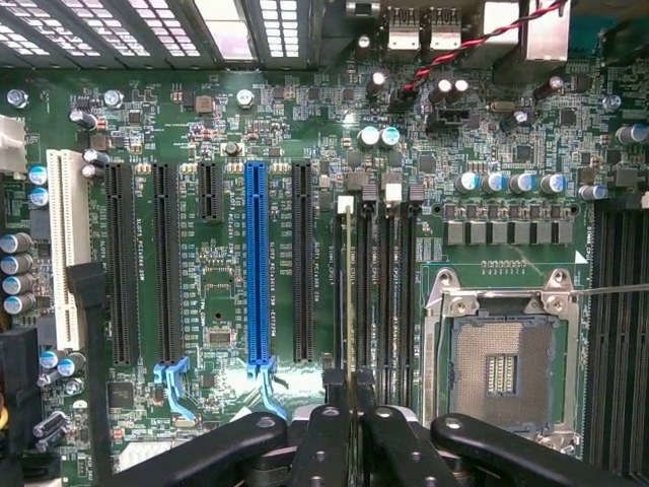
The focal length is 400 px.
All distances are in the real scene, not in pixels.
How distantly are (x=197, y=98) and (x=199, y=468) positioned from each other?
0.151m

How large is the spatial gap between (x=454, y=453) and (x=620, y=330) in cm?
15.1

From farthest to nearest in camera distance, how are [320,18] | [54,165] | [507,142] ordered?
[507,142] → [54,165] → [320,18]

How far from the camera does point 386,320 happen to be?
18.8 centimetres

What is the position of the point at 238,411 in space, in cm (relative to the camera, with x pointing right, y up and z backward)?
(-4.0, -7.8, -19.0)

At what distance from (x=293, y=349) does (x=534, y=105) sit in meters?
0.160

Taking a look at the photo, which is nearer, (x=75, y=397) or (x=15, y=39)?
(x=15, y=39)

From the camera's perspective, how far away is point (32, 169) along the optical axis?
169mm

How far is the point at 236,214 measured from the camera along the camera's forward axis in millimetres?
183

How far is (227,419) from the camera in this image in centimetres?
19.0

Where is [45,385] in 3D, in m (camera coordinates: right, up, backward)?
(-0.123, -0.060, -0.174)

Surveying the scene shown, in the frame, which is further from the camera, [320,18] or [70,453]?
[70,453]

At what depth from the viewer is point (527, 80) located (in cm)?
17.7

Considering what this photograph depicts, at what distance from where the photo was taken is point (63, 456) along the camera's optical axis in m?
0.189

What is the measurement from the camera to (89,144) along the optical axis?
0.581 feet

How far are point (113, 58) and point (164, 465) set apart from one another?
0.160 m

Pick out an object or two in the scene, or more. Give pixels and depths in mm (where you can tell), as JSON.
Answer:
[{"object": "ram", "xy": [349, 303]}, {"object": "open CPU socket", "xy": [501, 370], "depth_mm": 192}]

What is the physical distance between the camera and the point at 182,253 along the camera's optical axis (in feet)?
0.602
